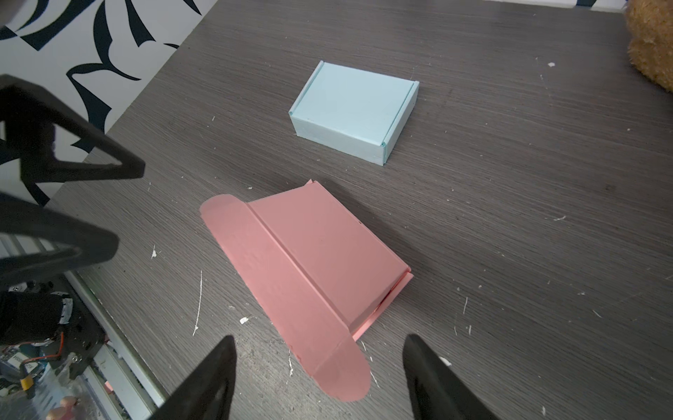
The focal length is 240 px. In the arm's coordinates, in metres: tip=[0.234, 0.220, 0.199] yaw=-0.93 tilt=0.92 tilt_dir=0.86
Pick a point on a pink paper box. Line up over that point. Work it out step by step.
Pink paper box: pixel (323, 276)
Going straight down, the gripper lands at: (349, 337)
Gap right in the image ≈ -0.020 m
Gap up in the image ≈ 0.041 m
Image right, in the arm's axes = (cos(yaw), sin(yaw)) = (cos(-0.93), sin(-0.93)) = (0.598, -0.802)
Image up, in the arm's axes = (-sin(yaw), cos(yaw)) = (0.802, 0.598)
Move = gap right × image right + gap up × image up = -0.020 × (0.598, -0.802) + 0.041 × (0.802, 0.598) = (0.021, 0.041) m
Goal = tip + move = (0.234, 0.220) + (0.021, 0.041) = (0.255, 0.261) m
Distance to move = √(0.021² + 0.041²) = 0.046 m
Already lined up (within 0.02 m)? 0.046 ≥ 0.02, so no
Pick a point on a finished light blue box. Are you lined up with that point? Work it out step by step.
Finished light blue box: pixel (351, 108)
Going straight down, the gripper lands at: (349, 337)
Gap right in the image ≈ 0.009 m
Gap up in the image ≈ 0.259 m
Image right, in the arm's axes = (cos(yaw), sin(yaw)) = (cos(-0.93), sin(-0.93)) = (0.598, -0.802)
Image up, in the arm's axes = (-sin(yaw), cos(yaw)) = (0.802, 0.598)
Move = gap right × image right + gap up × image up = 0.009 × (0.598, -0.802) + 0.259 × (0.802, 0.598) = (0.213, 0.148) m
Goal = tip + move = (0.234, 0.220) + (0.213, 0.148) = (0.447, 0.368) m
Distance to move = √(0.213² + 0.148²) = 0.259 m
Lined up (within 0.02 m)? 0.259 ≥ 0.02, so no
